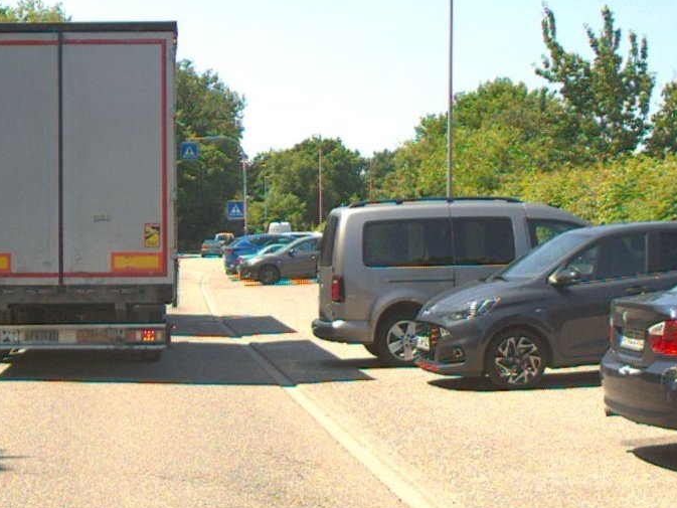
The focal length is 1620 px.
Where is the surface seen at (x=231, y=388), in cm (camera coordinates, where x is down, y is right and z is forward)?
(131, -108, 1656)

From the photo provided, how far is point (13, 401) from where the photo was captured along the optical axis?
48.6 feet

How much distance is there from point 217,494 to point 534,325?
700cm

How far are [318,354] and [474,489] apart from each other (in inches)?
437

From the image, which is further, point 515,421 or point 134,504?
point 515,421

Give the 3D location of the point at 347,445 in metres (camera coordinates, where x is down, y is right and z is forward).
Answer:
(1.37, 0.06, 12.35)

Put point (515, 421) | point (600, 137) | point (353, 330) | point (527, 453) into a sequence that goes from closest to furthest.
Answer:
point (527, 453)
point (515, 421)
point (353, 330)
point (600, 137)

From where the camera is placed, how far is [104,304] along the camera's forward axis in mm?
18538

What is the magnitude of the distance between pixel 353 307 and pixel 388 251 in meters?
0.74

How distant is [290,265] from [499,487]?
4263 cm

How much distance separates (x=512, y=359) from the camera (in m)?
16.1

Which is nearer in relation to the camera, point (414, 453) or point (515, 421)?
point (414, 453)

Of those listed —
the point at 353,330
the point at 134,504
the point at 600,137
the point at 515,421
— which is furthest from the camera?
the point at 600,137

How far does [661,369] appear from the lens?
1051 centimetres

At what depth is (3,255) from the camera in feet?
55.8

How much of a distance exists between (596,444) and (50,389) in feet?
20.7

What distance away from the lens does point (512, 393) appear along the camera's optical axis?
1529 cm

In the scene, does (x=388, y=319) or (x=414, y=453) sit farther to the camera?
(x=388, y=319)

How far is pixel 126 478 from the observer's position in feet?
33.7

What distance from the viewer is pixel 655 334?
35.5ft

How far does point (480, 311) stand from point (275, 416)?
2.81 m

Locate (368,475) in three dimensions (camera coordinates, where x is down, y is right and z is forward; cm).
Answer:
(138, 19, 1076)

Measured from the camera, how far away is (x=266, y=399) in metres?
15.4
